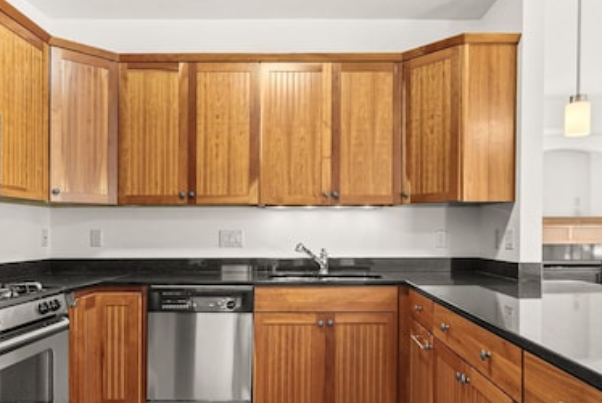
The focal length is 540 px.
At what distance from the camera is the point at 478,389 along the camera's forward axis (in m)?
1.78

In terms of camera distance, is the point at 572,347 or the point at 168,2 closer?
the point at 572,347

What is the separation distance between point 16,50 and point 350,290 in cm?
224

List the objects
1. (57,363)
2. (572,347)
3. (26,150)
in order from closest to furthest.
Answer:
1. (572,347)
2. (57,363)
3. (26,150)

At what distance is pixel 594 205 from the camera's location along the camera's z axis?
7.16 metres

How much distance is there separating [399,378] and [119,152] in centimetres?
221

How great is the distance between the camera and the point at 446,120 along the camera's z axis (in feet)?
10.6

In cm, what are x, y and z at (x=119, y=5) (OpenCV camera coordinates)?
(-118, -126, 351)

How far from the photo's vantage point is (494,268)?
11.1 ft

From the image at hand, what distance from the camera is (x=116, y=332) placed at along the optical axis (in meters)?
3.04

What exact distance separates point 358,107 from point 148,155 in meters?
1.37

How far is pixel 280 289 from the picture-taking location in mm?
3116

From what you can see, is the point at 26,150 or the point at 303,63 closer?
the point at 26,150

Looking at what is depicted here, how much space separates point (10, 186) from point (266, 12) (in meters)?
1.96

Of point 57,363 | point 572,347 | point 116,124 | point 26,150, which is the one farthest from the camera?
point 116,124

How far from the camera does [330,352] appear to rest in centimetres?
311

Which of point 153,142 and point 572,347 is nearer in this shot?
point 572,347

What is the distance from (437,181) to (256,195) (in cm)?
111

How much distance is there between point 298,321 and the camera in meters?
3.11

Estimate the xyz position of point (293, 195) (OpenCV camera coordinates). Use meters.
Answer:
(-0.05, -0.03, 3.43)

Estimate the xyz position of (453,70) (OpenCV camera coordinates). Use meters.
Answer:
(0.87, -0.75, 3.22)

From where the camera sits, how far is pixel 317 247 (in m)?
3.73

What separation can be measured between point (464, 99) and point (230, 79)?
4.67 feet
